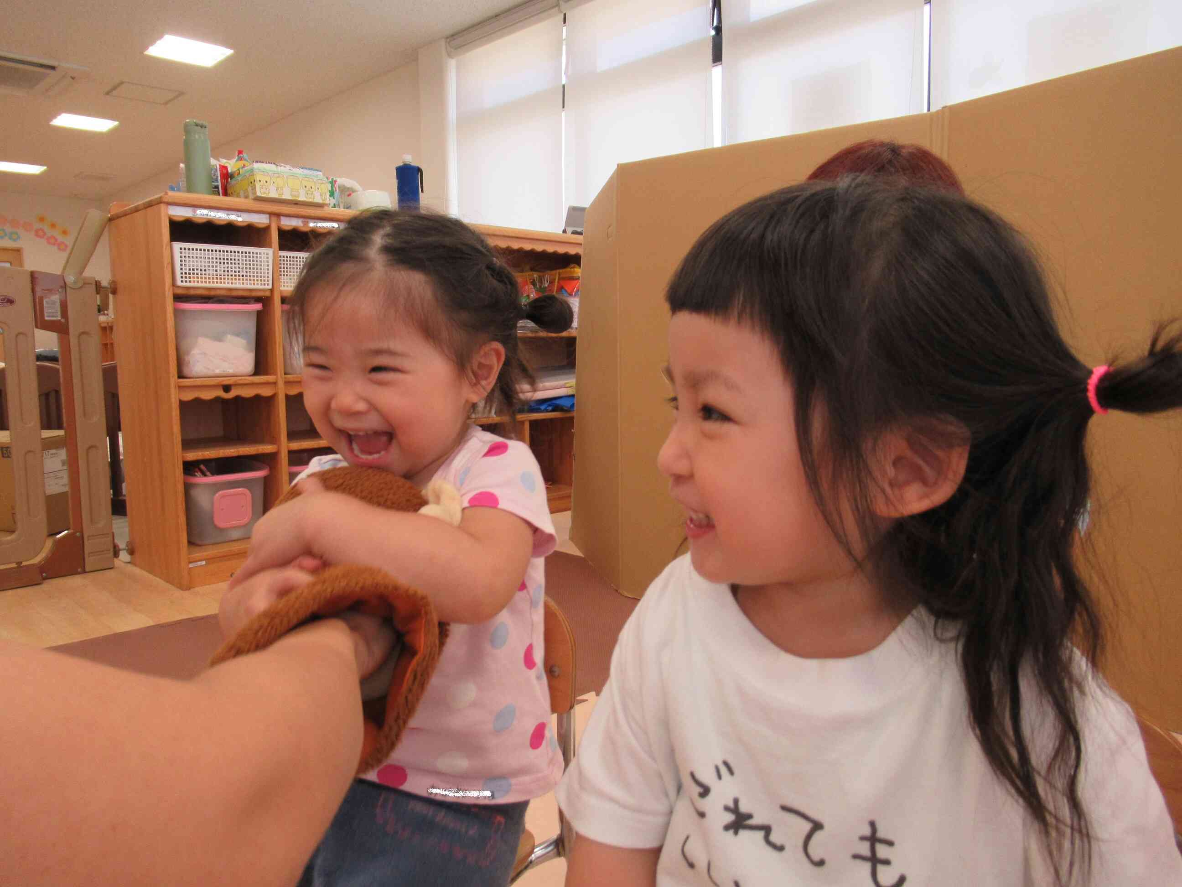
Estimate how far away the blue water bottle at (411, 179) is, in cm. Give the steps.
Opposite edges: (408, 155), (410, 209)
Real size ~ 18.8 cm
Size in the image = sqrt((410 - 408)**2 + (209 - 155)**2) = 54 px
Focal length ~ 770 px
Depth = focal length * real size / size in the image = 770 * 18.8 / 54 = 268.1 cm
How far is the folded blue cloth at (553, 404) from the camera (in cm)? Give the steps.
Opposite edges: (527, 404), (575, 403)
Real size ~ 20.6 cm
Size in the image = sqrt((575 - 527)**2 + (404 - 403)**2) = 48 px
Depth = focal length * real size / size in the image = 770 * 20.6 / 48 = 330.5 cm
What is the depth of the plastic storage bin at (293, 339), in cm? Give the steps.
Opposite edges: (288, 305), (291, 375)
Real size ~ 22.8 cm
Size in the image = sqrt((291 - 288)**2 + (375 - 305)**2) = 70 px
Depth = focal length * real size / size in the image = 770 * 22.8 / 70 = 250.8 cm
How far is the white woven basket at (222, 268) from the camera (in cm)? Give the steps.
Opposite edges: (172, 264), (272, 268)
Real size ~ 29.9 cm
Size in the image = sqrt((272 - 172)**2 + (268 - 264)**2) = 100 px
Depth = focal length * real size / size in the image = 770 * 29.9 / 100 = 230.2 cm
